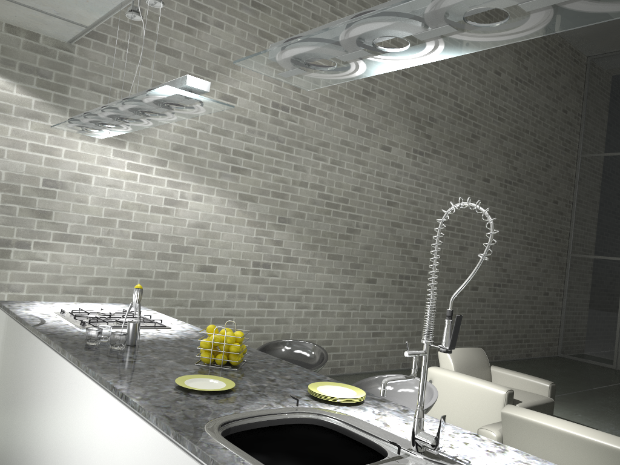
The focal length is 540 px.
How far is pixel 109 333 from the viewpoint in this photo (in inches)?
99.1

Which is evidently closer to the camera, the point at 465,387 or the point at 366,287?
the point at 465,387

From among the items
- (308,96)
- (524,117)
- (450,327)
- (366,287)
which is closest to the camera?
(450,327)

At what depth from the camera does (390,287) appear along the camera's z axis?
23.8ft

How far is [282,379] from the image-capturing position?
2.19m

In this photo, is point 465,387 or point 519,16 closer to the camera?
point 519,16

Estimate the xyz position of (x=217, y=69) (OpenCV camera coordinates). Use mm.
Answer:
(-926, -1636, 5384)

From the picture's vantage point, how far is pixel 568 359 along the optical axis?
10345 millimetres

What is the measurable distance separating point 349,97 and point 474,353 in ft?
10.9

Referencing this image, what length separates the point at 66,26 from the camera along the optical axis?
13.5 ft

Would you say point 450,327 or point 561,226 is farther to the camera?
point 561,226

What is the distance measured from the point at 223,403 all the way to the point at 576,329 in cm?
1022

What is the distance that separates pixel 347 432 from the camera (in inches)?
67.5

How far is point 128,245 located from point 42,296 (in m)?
0.83

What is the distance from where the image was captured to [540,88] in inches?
378

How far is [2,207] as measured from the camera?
422cm

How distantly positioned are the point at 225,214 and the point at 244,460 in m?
4.32

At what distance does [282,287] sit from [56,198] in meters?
2.56

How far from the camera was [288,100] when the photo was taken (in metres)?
5.98

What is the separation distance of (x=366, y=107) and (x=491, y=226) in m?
5.56

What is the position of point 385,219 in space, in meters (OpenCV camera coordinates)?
(1.00, -0.17, 7.12)

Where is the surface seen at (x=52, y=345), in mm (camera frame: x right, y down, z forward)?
(-1151, 505, 2400)

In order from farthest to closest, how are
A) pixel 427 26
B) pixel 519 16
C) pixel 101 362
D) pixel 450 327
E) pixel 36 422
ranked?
1. pixel 36 422
2. pixel 101 362
3. pixel 450 327
4. pixel 427 26
5. pixel 519 16
